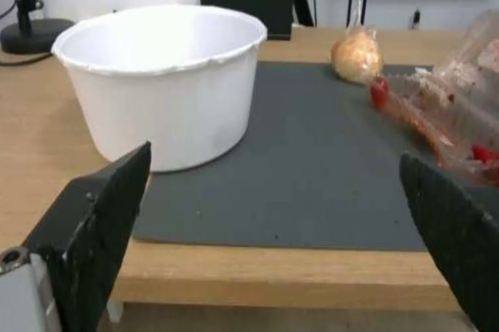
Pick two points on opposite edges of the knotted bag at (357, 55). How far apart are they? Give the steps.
Physical size ≈ 7.4 cm
Opposite edges: (331, 62), (379, 50)
Size in pixels = √((379 − 331)² + (62 − 50)²) = 49 px
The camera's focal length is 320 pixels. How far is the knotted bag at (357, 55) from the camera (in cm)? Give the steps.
Distance from the camera = focal length × physical size / size in pixels = 320 × 7.4 / 49 = 48.3 cm
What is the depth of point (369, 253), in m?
0.262
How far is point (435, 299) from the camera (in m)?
0.249
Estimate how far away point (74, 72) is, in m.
0.300
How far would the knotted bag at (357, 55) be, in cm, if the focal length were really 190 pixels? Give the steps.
Distance from the camera = focal length × physical size / size in pixels = 190 × 7.4 / 49 = 28.7 cm
